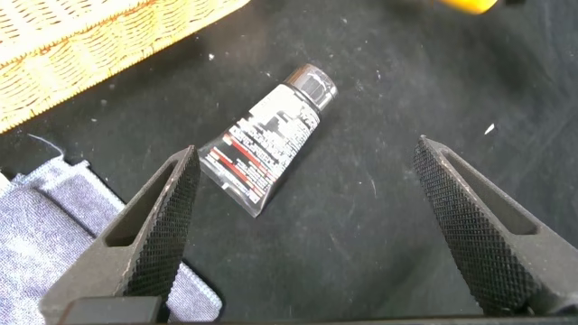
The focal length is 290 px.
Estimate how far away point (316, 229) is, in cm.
25.6
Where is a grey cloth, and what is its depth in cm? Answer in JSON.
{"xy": [60, 207], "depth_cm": 20.8}
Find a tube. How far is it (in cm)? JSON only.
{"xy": [247, 157], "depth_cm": 24.4}
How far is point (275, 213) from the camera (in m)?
0.25
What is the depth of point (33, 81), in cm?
20.4
